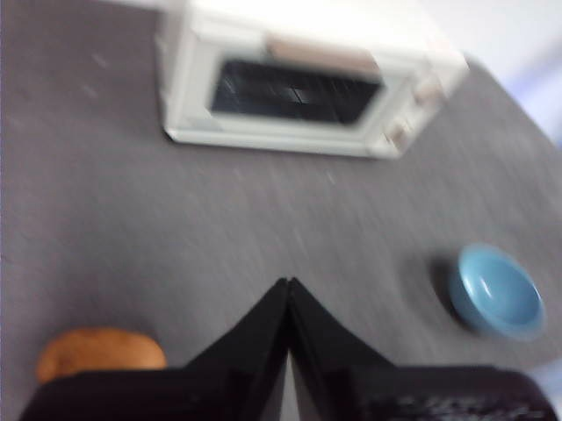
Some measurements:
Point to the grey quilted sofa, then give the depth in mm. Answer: There isn't a grey quilted sofa in this view.
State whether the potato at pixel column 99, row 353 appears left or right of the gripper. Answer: Left.
